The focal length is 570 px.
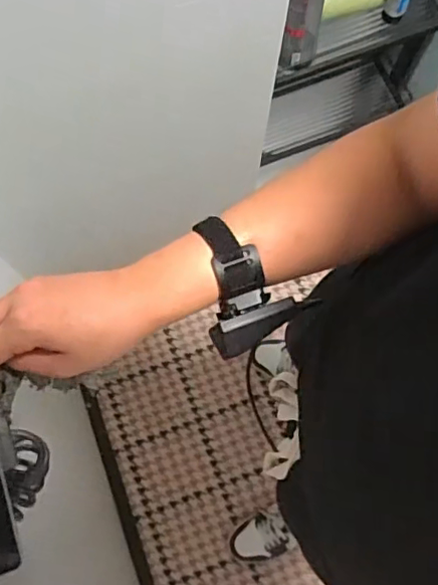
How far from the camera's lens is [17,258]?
3.784ft

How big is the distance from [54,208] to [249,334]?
766 mm

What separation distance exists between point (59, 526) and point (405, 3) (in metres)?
1.303

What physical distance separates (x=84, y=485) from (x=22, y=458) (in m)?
0.830

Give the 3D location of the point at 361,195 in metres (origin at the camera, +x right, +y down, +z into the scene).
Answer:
(0.104, -0.072, 0.417)

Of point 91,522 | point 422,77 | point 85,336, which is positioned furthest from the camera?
point 91,522

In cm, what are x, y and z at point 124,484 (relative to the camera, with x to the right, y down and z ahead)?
(-23.7, 47.4, 142.1)

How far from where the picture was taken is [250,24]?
2.595 feet

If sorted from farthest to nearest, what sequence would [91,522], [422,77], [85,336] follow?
[91,522], [422,77], [85,336]

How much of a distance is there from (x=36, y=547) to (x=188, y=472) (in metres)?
0.384

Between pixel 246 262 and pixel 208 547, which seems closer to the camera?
pixel 246 262

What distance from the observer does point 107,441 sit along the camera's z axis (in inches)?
56.74

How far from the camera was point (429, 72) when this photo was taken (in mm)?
1212

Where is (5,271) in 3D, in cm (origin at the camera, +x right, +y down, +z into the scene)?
(-45.4, -4.5, 118.8)

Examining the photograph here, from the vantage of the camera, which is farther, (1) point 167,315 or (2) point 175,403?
(2) point 175,403

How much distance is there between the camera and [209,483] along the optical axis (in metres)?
1.425

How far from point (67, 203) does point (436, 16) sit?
751 mm

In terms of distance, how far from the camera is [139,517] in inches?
55.12

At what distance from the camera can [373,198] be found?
418mm

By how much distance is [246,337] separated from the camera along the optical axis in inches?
17.34

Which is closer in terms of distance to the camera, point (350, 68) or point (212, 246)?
point (212, 246)

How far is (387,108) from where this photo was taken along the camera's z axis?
1301 mm

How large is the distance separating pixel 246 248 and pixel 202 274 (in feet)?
0.127
